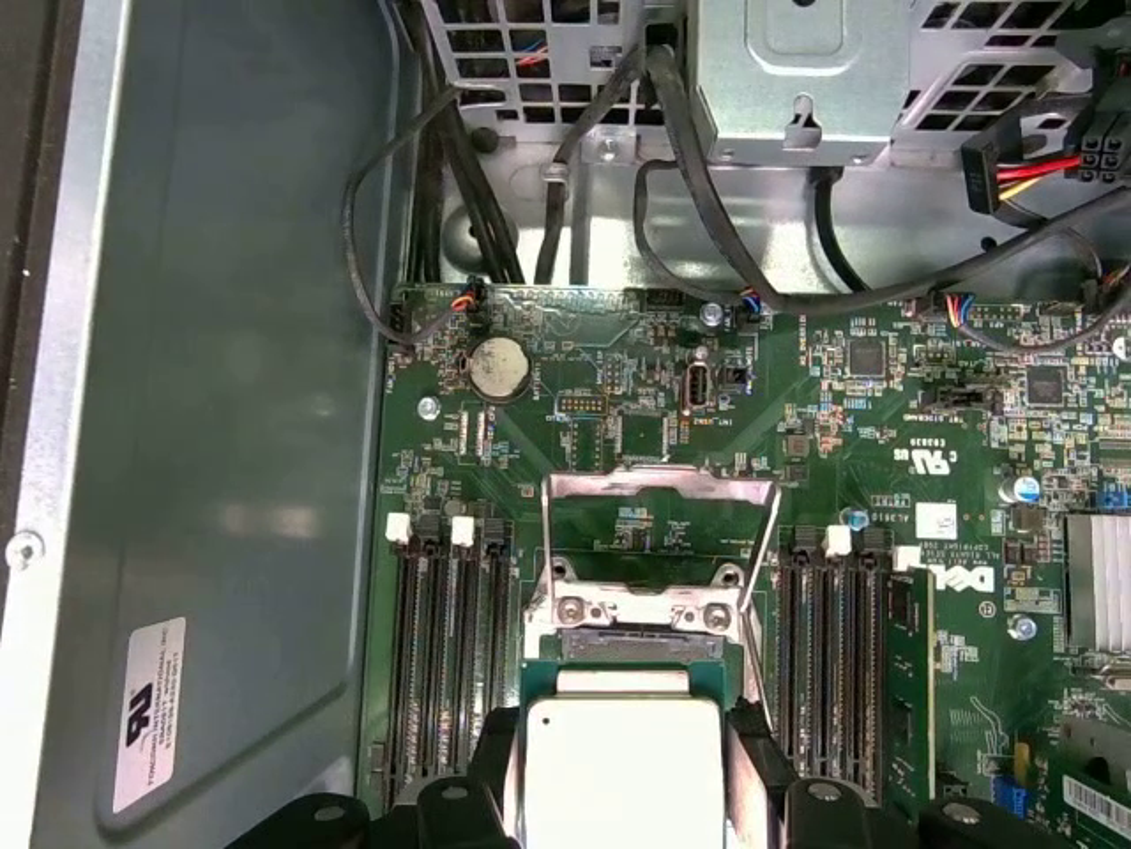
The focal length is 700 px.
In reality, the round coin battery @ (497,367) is 2 centimetres wide.
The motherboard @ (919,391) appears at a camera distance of 23 centimetres.
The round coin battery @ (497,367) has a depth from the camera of 23 centimetres.
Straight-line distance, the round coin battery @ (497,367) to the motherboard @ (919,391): 14 centimetres.
